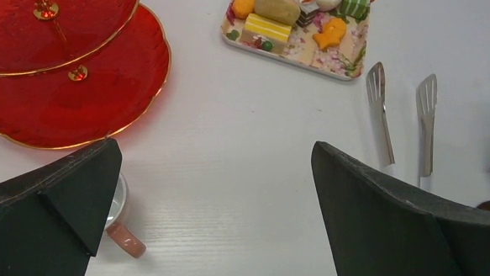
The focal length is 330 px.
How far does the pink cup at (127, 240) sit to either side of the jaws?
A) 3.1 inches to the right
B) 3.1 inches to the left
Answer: B
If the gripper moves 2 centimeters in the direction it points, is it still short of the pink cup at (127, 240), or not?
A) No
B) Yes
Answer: A
